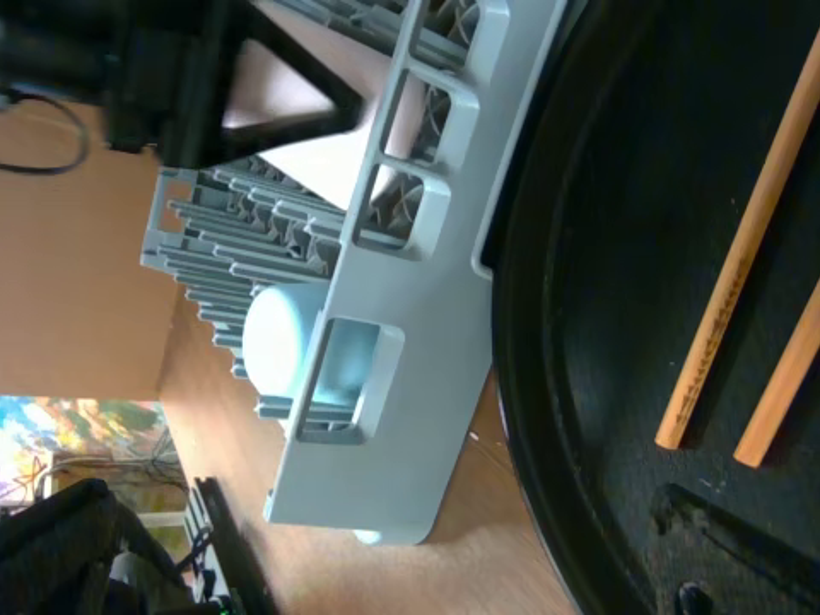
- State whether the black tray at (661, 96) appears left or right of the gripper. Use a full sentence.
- To bring the tool in line with the black tray at (661, 96), nudge it right.
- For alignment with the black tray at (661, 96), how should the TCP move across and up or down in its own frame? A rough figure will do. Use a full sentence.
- Aligning the claw with the black tray at (661, 96) in the tool frame takes 12 cm right and 6 cm up.
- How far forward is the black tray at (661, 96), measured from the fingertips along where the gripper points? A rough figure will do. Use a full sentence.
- The fingertips would come level with the black tray at (661, 96) after a forward move of 18 cm.
